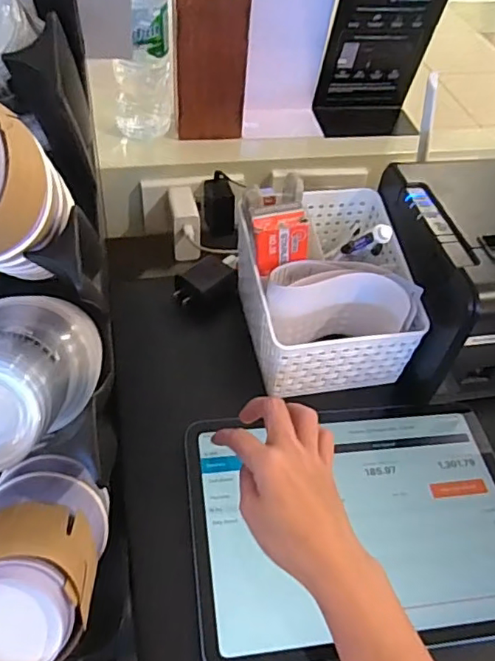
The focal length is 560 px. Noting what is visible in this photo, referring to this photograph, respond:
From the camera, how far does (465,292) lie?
40.2 cm

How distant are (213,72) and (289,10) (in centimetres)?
11.1

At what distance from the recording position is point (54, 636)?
296mm

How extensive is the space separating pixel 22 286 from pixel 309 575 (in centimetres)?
29.5

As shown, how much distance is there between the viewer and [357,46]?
0.640 metres

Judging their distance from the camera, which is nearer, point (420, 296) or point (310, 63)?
point (420, 296)

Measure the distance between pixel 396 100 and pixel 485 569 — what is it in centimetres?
57.4

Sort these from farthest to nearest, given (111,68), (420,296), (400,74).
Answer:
(400,74)
(111,68)
(420,296)

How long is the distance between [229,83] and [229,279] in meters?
0.231

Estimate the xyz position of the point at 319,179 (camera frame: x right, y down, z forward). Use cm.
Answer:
(8.4, -17.7, 65.3)

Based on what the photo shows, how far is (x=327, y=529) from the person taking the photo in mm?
341

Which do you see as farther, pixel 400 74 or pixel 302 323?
pixel 400 74

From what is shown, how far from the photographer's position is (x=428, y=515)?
418 mm

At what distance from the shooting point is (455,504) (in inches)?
16.65

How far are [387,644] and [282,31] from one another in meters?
0.605

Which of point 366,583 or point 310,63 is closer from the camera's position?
point 366,583

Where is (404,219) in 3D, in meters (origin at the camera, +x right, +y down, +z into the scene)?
(0.133, -0.093, 0.470)

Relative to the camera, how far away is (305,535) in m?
0.337

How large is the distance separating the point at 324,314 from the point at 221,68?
1.012ft

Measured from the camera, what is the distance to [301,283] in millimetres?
450

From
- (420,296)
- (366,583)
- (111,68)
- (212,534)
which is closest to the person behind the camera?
(366,583)

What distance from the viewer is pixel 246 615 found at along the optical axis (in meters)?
0.362

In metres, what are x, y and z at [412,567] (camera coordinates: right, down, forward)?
(0.117, 0.167, 0.394)
